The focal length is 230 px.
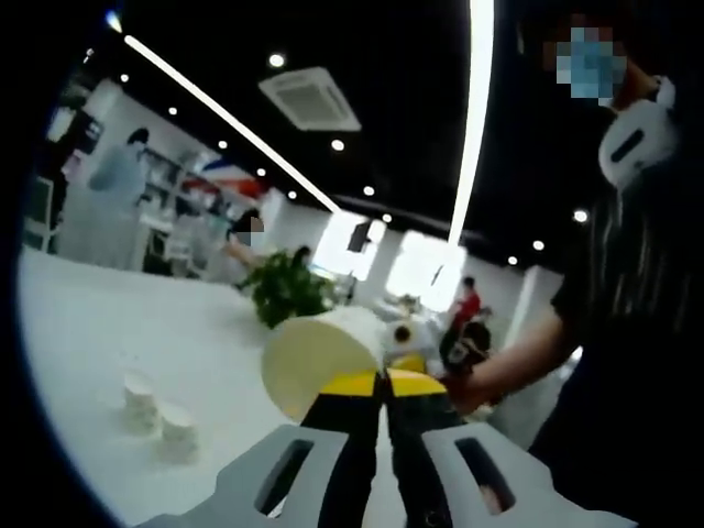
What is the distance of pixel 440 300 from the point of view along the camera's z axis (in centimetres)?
530.6

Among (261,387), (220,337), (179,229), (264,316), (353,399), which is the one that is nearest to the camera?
(353,399)

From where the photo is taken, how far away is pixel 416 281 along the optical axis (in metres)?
5.517

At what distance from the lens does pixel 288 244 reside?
6.072 meters

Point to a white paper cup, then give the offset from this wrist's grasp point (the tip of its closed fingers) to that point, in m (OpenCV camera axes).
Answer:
[319,356], offset (-0.026, -0.007, -0.014)

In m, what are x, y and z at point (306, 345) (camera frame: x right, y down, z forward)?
(-0.036, 0.038, 0.110)

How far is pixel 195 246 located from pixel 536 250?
18.999 ft

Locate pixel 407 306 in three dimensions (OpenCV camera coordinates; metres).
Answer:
(0.548, 0.641, 4.173)

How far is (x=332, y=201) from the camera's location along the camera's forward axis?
5.705 metres

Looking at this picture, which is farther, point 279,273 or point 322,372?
point 279,273

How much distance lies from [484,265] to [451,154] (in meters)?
3.343

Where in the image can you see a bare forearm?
[517,363]

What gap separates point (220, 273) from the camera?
1298 mm

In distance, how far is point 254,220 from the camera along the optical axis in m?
1.583

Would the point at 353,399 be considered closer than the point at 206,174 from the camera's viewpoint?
Yes

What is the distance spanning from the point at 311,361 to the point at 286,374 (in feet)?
0.059

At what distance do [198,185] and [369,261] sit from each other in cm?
447.9

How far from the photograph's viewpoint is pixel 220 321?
69.4cm

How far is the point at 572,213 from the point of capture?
2.523m
